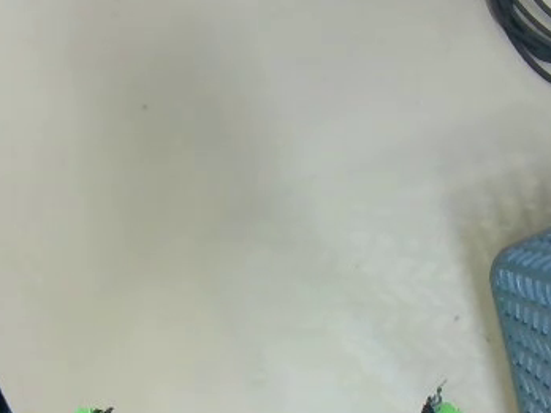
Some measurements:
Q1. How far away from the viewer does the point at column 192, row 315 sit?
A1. Somewhere near 317 millimeters.

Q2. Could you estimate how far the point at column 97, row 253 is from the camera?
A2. Looks like 312 millimeters.

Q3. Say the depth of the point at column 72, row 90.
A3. That's 307 millimeters.

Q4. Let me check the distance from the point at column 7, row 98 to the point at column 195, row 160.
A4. Approximately 118 millimeters.

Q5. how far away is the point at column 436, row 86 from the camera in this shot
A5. Close to 320 millimeters.

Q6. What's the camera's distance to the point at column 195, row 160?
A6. Approximately 313 millimeters.

